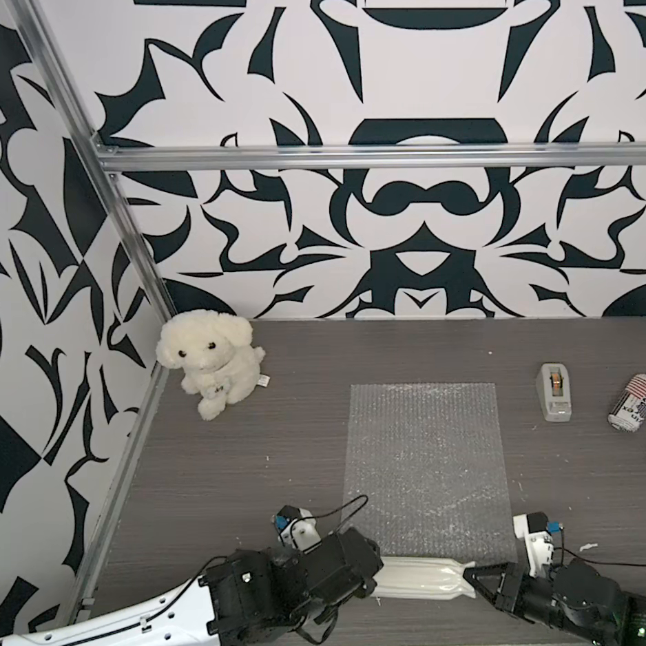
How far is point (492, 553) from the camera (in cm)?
88.2
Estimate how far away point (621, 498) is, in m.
0.949
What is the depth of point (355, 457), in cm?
99.8
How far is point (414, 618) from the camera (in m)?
0.829
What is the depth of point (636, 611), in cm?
64.1
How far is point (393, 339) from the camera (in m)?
1.263
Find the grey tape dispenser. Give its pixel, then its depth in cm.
(555, 381), 105.7 cm
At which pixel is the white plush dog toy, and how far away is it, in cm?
(223, 366), 99.7 cm
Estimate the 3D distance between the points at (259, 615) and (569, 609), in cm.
35.6
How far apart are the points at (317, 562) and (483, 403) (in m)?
0.597
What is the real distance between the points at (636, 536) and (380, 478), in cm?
46.1
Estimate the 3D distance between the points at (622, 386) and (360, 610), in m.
0.682
